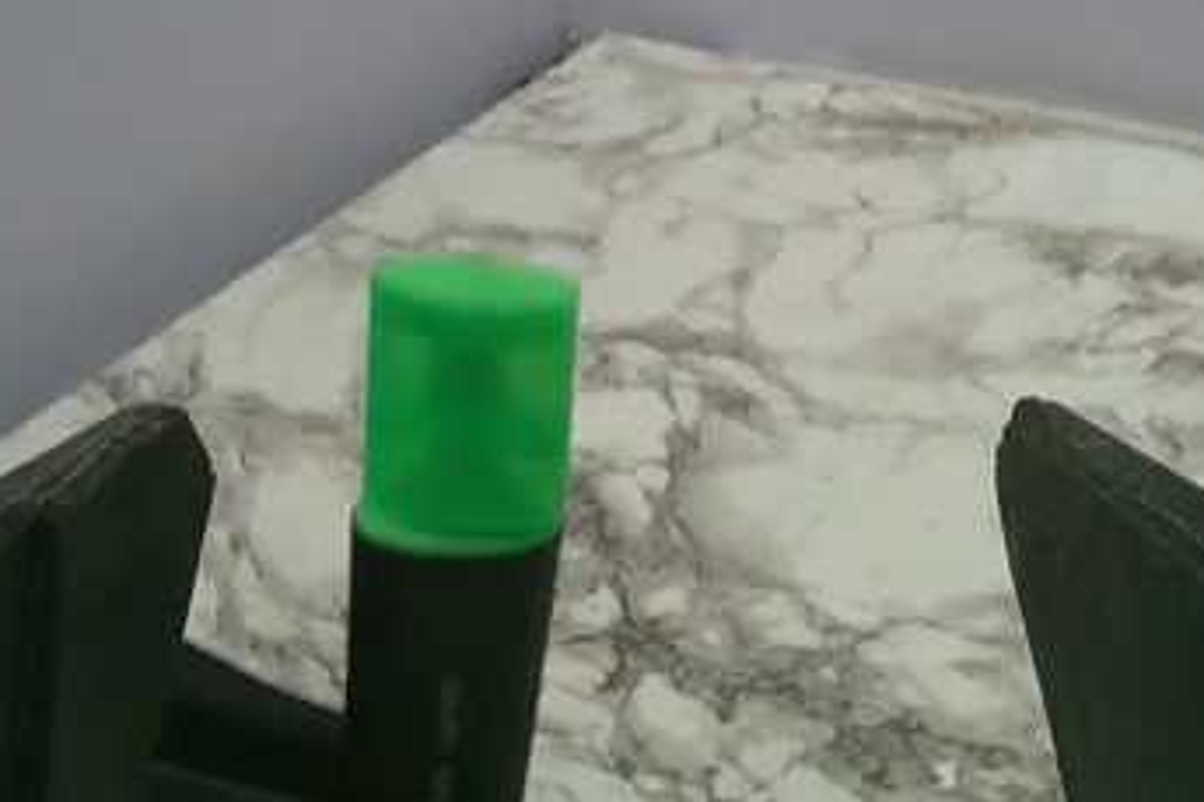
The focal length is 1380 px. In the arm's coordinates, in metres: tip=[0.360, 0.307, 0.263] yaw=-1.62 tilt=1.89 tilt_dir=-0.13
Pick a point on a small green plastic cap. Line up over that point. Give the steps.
Small green plastic cap: at (470, 365)
Spot straight below the gripper: below the picture
Error right in the picture ≈ -0.015 m
Error up in the picture ≈ 0.014 m
Picture right, in the arm's axes = (cos(yaw), sin(yaw)) = (cos(-1.62), sin(-1.62)) = (-0.049, -0.999)
Picture up, in the arm's axes = (-sin(yaw), cos(yaw)) = (0.999, -0.049)
Move = error right × picture right + error up × picture up = -0.015 × (-0.049, -0.999) + 0.014 × (0.999, -0.049) = (0.015, 0.014) m
Target = tip + move = (0.360, 0.307) + (0.015, 0.014) = (0.375, 0.321) m
Length of the move = √(0.015² + 0.014²) = 0.021 m
Lined up already (within 0.02 m)? 0.021 ≥ 0.02, so no
